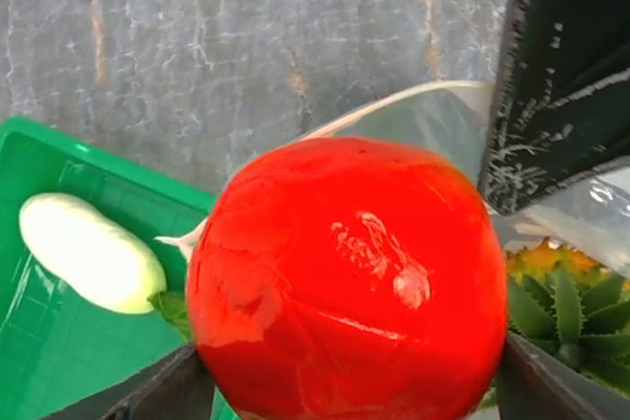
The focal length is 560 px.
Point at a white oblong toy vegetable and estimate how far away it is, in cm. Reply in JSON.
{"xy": [111, 267], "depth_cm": 38.3}
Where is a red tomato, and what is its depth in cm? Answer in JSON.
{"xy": [346, 291], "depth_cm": 11.0}
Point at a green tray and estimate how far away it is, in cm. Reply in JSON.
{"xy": [9, 348], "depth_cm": 44.9}
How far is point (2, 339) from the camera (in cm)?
45.0
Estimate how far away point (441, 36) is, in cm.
39.5
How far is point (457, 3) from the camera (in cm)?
39.4
